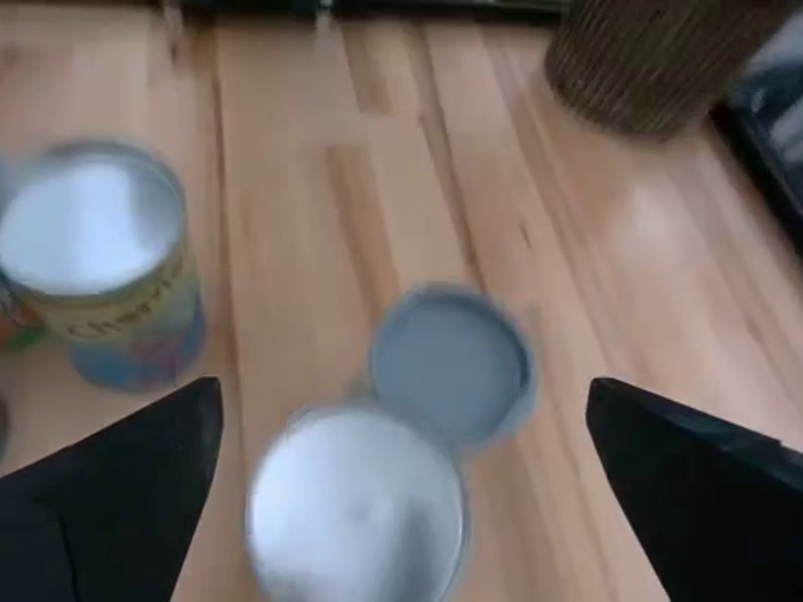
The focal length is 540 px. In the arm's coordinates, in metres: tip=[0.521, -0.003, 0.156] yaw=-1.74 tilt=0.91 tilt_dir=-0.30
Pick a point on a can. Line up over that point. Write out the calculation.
Can: pixel (86, 236)
Spot straight below the gripper: (362, 475)
Gap right in the image: about -0.098 m
Gap up in the image: about 0.078 m
Image right, in the arm's axes = (cos(yaw), sin(yaw)) = (cos(-1.74), sin(-1.74)) = (-0.168, -0.986)
Image up, in the arm's axes = (-sin(yaw), cos(yaw)) = (0.986, -0.168)
Move = gap right * image right + gap up * image up = -0.098 * (-0.168, -0.986) + 0.078 * (0.986, -0.168) = (0.093, 0.084) m
Target = tip + move = (0.521, -0.003) + (0.093, 0.084) = (0.614, 0.081) m
Length of the move = sqrt(0.093^2 + 0.084^2) = 0.125 m
Lined up before moving (within 0.02 m)? 0.125 >= 0.02, so no
